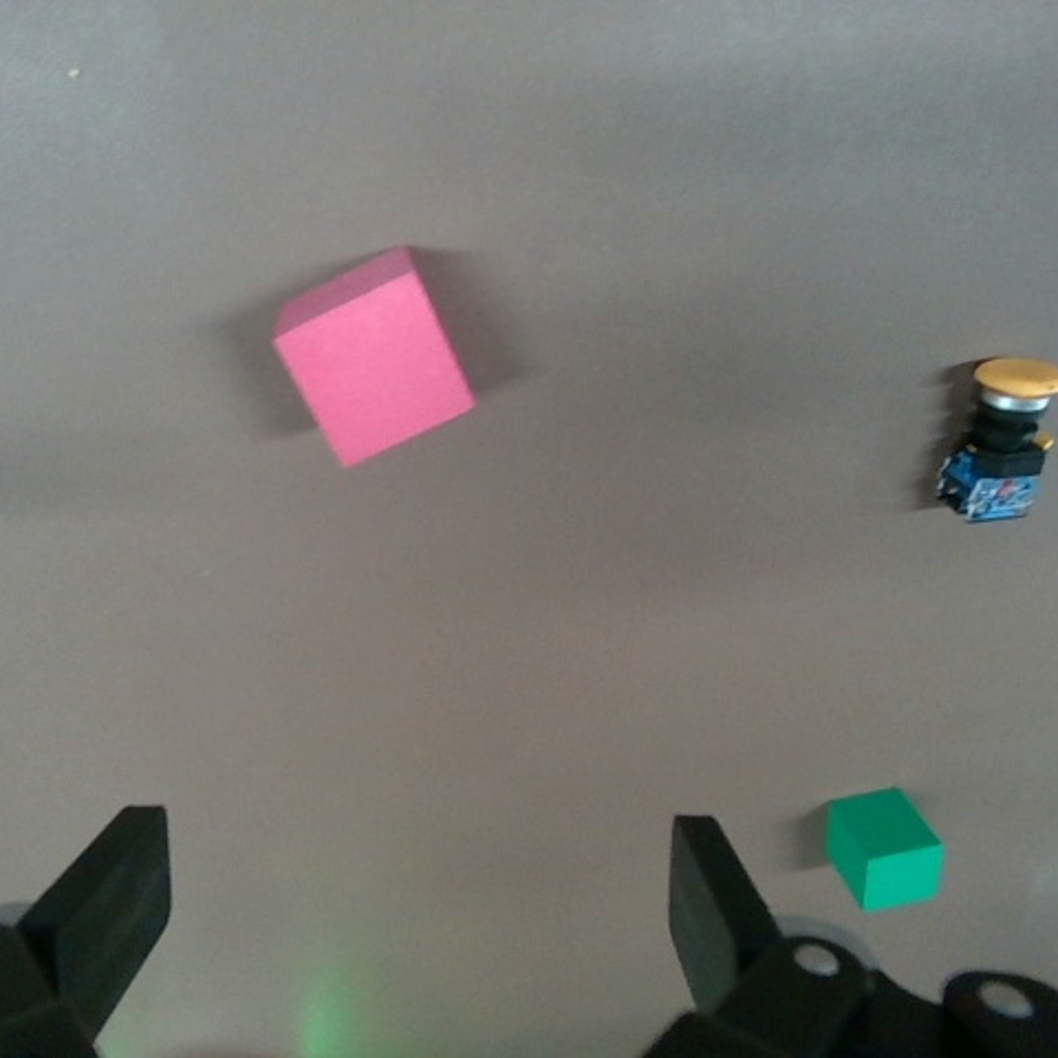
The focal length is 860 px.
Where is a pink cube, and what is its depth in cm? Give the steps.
Pixel: (362, 342)
Opposite edges: (302, 393), (440, 324)
Span in the image = √((440 - 302)² + (393 - 324)²) = 154 px
True span ≈ 6.0 cm
Depth = focal length · true span / span in the image = 860 · 6.0 / 154 = 33.5 cm
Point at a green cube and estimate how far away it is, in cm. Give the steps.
Pixel: (880, 847)
Opposite edges: (831, 860), (934, 837)
Span in the image = √((934 - 831)² + (860 - 837)²) = 106 px
True span ≈ 6.6 cm
Depth = focal length · true span / span in the image = 860 · 6.6 / 106 = 53.5 cm
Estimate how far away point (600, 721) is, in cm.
50.4
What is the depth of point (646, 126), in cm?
35.8
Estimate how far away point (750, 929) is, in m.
0.115
